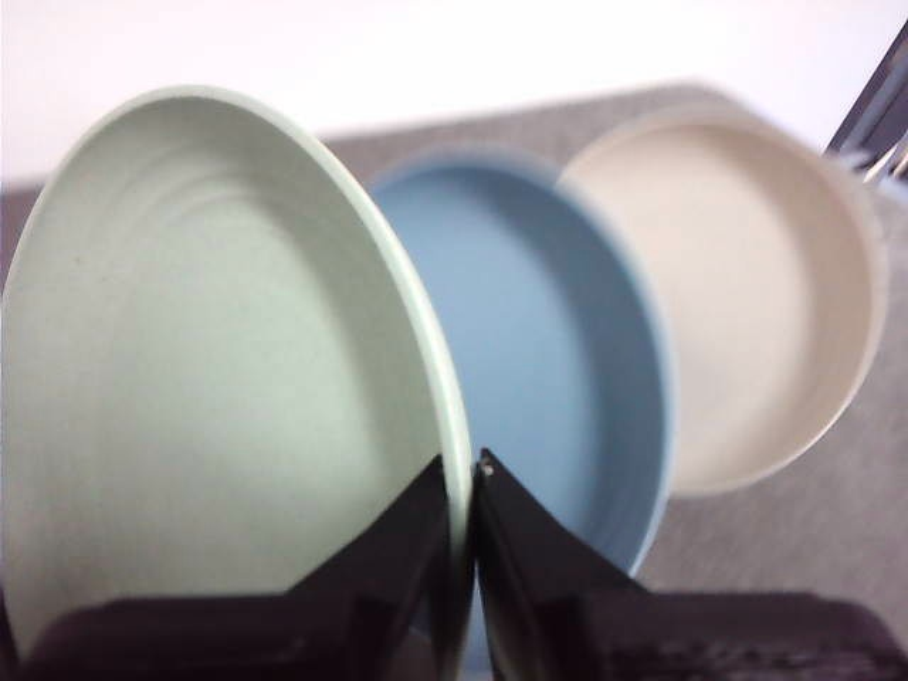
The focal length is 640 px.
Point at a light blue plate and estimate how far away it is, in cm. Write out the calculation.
Pixel: (541, 301)
Edge pixels: (474, 156), (638, 562)
Size in pixels = sqrt((638 - 474)^2 + (562 - 156)^2) = 438 px
Real size: about 15.6 cm
Depth = focal length * real size / size in pixels = 640 * 15.6 / 438 = 22.8 cm
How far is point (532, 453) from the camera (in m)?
0.248
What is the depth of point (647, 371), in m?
0.214
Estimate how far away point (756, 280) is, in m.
0.344
